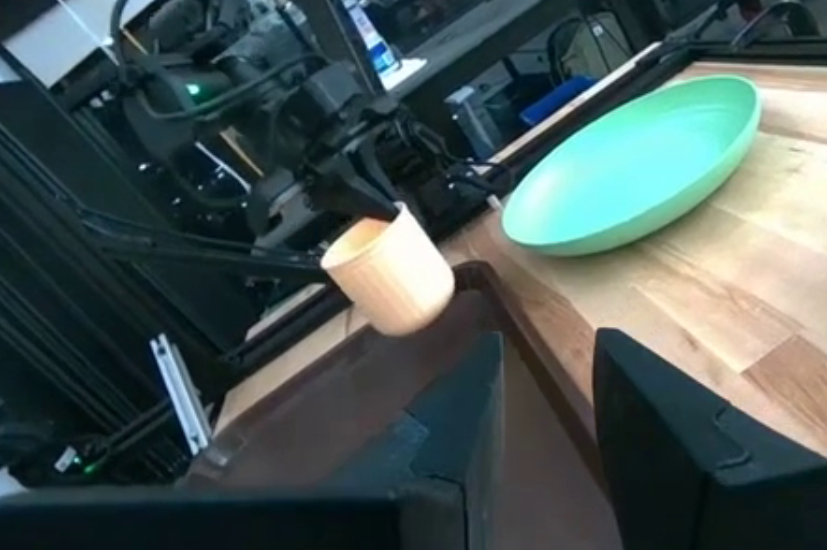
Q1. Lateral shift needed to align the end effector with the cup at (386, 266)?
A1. 9.0 cm left

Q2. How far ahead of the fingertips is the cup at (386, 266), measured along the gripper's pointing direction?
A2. 34.9 cm

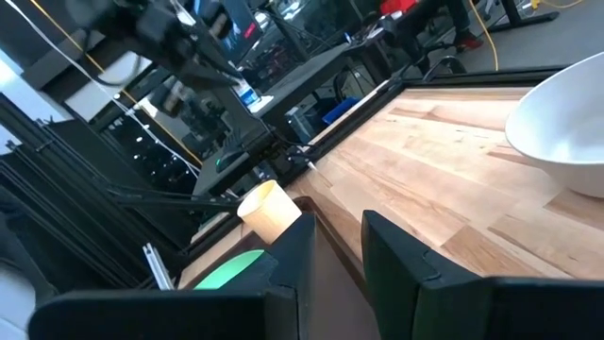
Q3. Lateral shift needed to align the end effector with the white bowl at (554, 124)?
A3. 25.1 cm right

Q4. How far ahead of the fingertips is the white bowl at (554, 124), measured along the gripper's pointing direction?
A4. 22.1 cm

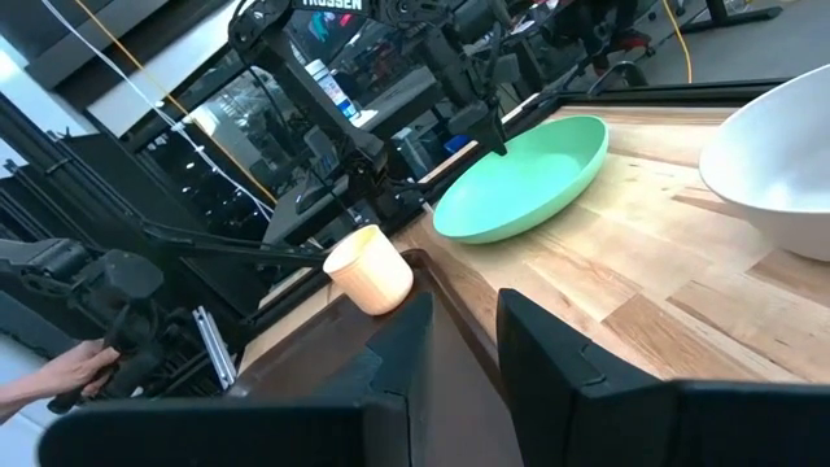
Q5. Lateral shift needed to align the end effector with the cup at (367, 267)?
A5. 7.6 cm left

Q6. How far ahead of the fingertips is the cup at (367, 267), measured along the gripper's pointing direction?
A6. 36.1 cm

